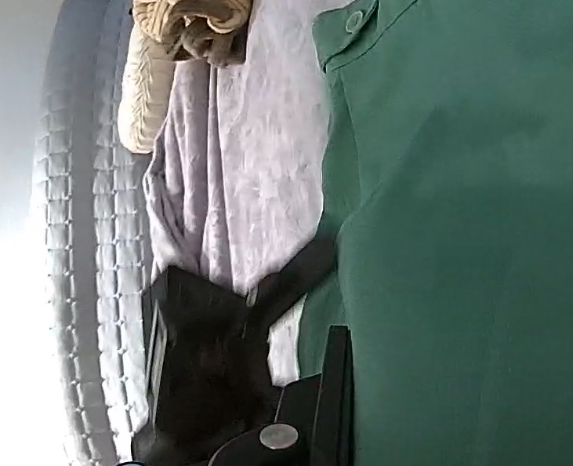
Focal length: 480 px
Which is farther away in this picture, point (48, 231) or point (215, 149)?
(A) point (48, 231) (B) point (215, 149)
(A) point (48, 231)
What's the distance from my viewpoint to point (74, 435)?
(A) 228.6 centimetres (B) 24.8 centimetres (C) 51.9 centimetres (D) 109.0 centimetres
(D) 109.0 centimetres
i need the depth for point (33, 374)
(A) 63.5 centimetres (B) 126.0 centimetres
(B) 126.0 centimetres
Depth estimate for point (206, 213), please.
(A) 84.1 centimetres (B) 41.8 centimetres (C) 169.3 centimetres
(A) 84.1 centimetres
If I'm looking through this camera, how far away is point (117, 248)?
(A) 116.8 centimetres (B) 58.3 centimetres (C) 14.5 centimetres (D) 29.1 centimetres
(A) 116.8 centimetres
Please verify whether the lens is less than 100 centimetres from point (182, 38).
(A) No (B) Yes
(B) Yes
Estimate how far point (215, 149) lies from point (48, 231) in the physical scene.
(A) 137.4 centimetres (B) 65.4 centimetres (C) 289.0 centimetres (D) 31.1 centimetres
(B) 65.4 centimetres
